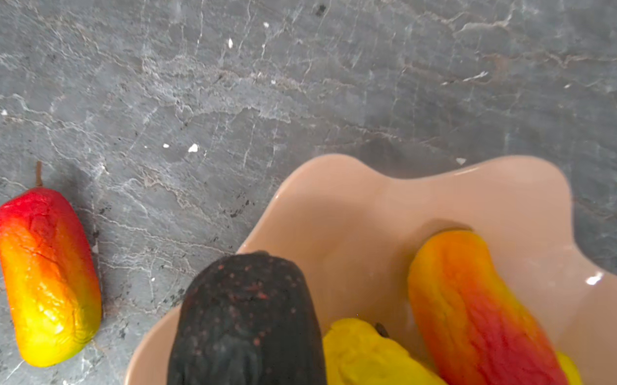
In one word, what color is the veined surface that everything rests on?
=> Gray
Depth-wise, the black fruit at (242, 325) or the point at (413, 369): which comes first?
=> the black fruit at (242, 325)
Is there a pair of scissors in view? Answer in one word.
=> No
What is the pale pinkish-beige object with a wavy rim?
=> It is a shallow bowl or dish with a scalloped edge.
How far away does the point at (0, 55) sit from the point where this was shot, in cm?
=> around 17.3 centimetres
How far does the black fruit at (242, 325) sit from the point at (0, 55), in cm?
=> around 22.0 centimetres
